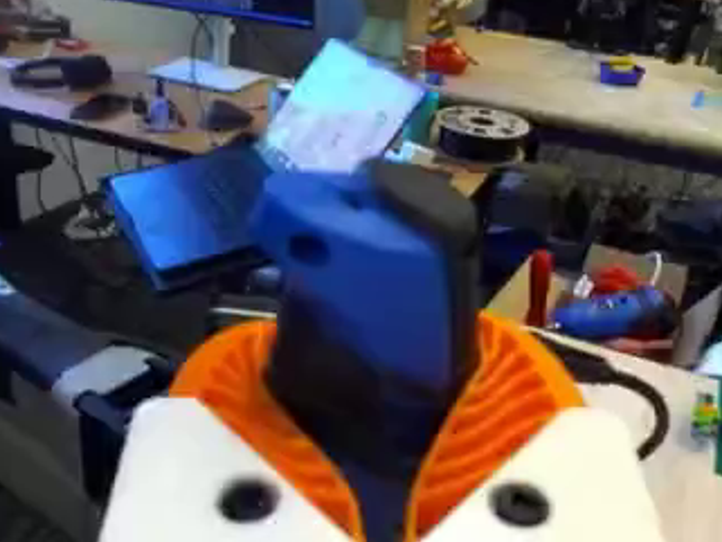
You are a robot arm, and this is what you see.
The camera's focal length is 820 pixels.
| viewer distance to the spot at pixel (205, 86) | 76 inches |
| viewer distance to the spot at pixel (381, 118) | 42 inches |
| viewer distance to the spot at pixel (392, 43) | 93 inches |
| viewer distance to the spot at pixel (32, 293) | 67 inches |
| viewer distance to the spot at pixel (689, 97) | 90 inches |
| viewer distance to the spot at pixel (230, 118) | 68 inches |
